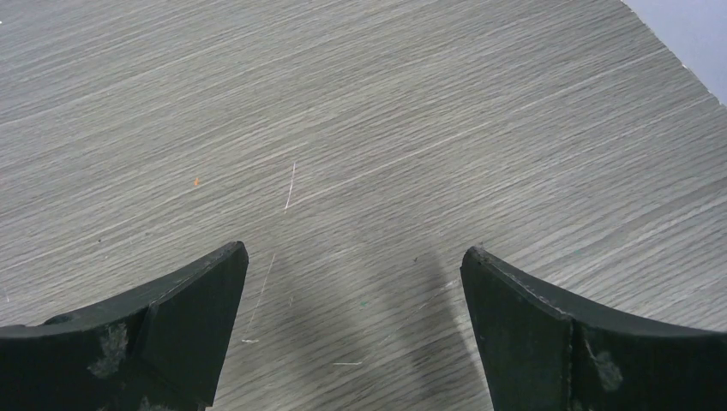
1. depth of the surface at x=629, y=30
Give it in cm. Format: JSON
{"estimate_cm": 22.8}
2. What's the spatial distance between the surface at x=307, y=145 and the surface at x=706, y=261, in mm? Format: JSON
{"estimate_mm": 207}
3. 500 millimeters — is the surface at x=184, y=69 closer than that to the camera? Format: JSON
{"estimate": true}
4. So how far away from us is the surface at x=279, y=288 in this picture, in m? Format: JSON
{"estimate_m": 0.182}
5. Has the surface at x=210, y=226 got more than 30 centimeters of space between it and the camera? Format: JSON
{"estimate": false}
